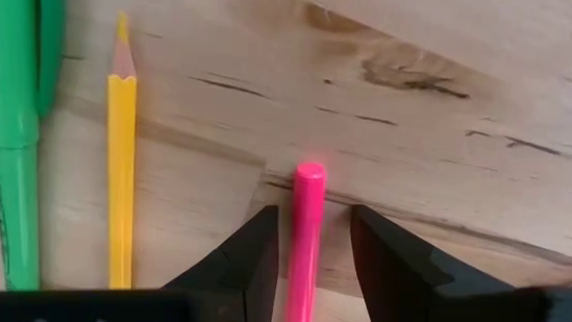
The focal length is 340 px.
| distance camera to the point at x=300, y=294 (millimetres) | 122 |
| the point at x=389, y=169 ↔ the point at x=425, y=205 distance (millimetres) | 19 |
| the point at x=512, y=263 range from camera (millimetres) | 121 |
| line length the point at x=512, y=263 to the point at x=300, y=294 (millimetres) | 77 |
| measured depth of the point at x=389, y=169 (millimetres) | 103 |
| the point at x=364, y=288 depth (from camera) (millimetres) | 94 |
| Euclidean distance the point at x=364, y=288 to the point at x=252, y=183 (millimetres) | 44 |
